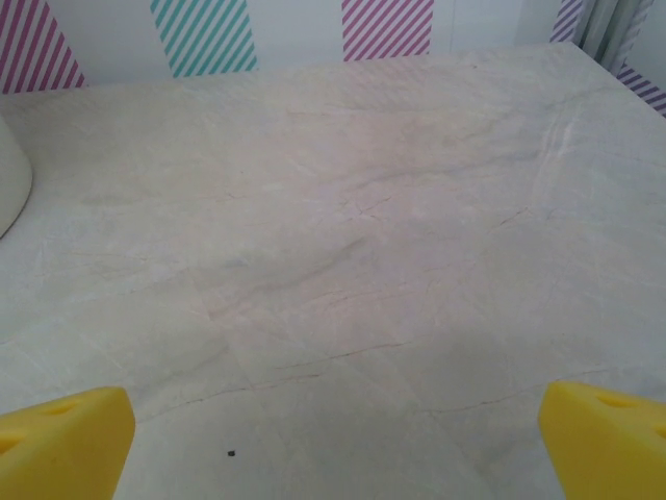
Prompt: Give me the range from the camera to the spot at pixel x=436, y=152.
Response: 290 mm

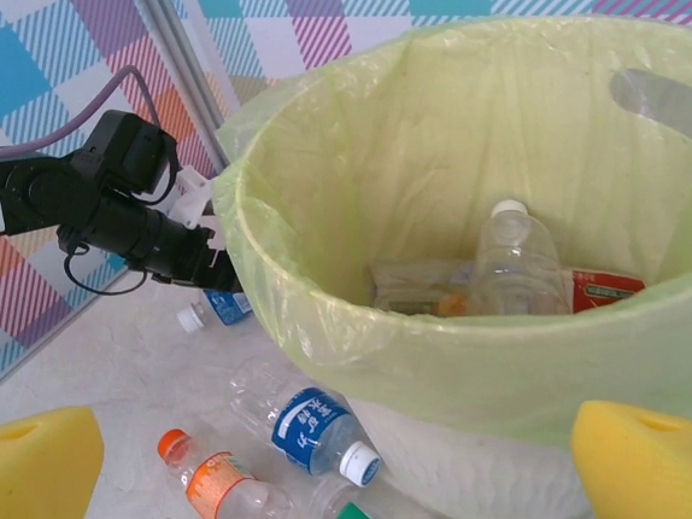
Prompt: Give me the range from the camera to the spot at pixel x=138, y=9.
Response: 689 mm

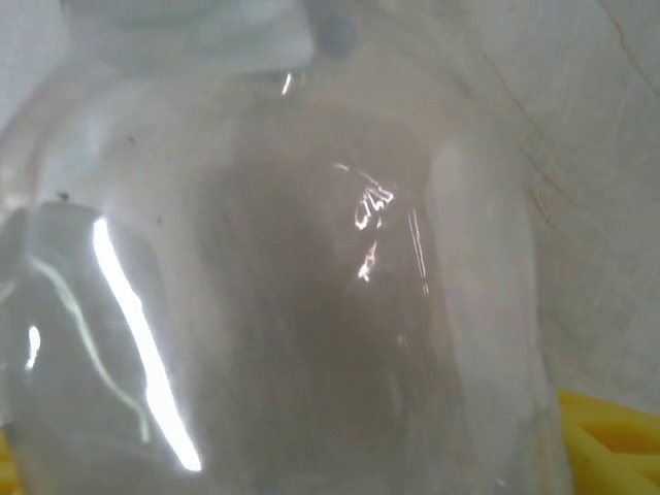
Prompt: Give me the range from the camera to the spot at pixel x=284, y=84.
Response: 87 mm

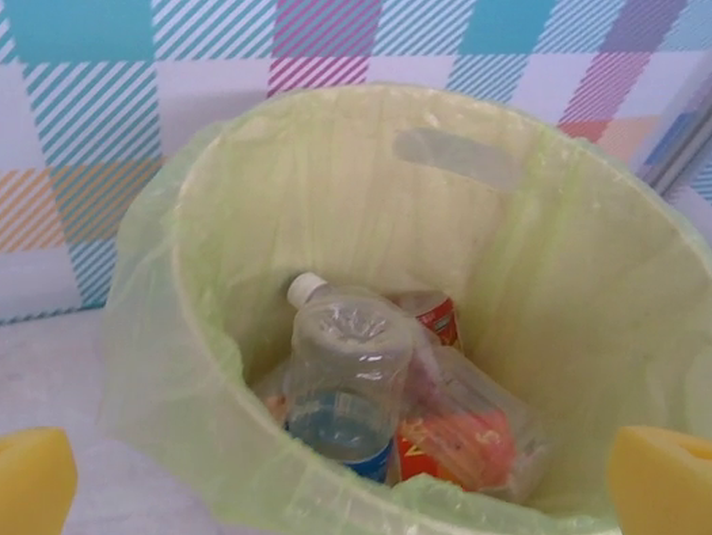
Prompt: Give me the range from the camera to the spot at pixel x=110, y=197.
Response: 448 mm

